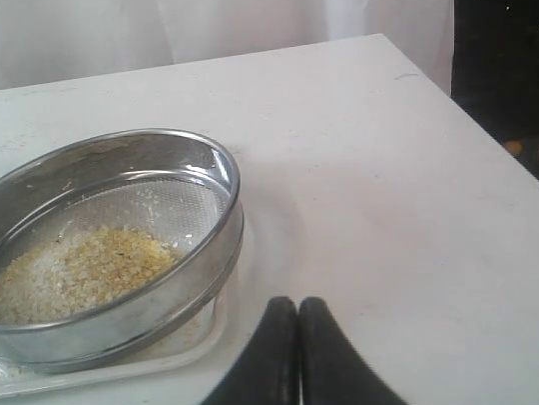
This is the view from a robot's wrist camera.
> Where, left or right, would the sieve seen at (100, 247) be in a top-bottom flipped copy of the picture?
left
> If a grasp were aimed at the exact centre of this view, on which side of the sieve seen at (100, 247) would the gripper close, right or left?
right
